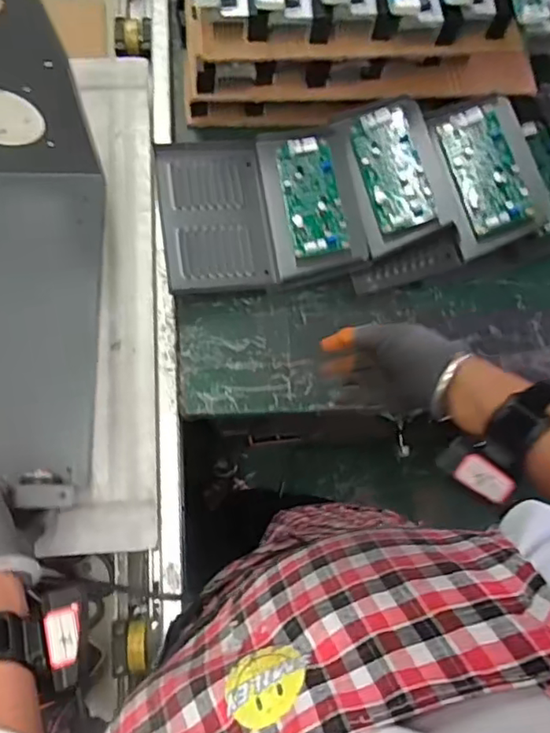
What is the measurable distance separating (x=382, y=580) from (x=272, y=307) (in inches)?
16.98

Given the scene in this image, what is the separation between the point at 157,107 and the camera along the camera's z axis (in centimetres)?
71.8

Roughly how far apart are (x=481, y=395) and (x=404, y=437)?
0.86 metres

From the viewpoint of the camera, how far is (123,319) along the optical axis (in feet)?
2.10

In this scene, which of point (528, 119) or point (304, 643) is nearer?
point (304, 643)

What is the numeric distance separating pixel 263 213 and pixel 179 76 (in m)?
0.23

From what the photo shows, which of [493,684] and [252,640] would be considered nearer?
[493,684]

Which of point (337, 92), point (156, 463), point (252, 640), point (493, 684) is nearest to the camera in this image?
point (493, 684)

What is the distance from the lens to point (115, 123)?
0.71 meters

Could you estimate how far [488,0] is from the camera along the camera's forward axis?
23.79 inches

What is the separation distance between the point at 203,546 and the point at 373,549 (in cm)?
108.1

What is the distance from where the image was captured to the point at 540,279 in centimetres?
70.2

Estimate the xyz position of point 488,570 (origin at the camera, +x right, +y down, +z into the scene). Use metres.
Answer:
(0.090, 0.086, 0.248)

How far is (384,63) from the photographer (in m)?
0.65

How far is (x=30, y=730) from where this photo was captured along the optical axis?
0.38 m

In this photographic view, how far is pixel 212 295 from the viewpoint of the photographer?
649mm

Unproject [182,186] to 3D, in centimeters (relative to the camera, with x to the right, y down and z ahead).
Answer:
(-10.4, -20.2, 64.8)

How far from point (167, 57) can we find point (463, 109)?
1.213 ft

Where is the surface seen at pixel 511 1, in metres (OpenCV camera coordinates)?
(0.236, -0.366, 0.604)

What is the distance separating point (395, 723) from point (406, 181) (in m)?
0.55

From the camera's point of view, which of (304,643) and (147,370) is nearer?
(304,643)

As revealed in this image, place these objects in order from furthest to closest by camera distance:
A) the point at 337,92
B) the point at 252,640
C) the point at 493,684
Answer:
the point at 337,92
the point at 252,640
the point at 493,684

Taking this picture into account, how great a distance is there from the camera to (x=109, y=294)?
64.9cm
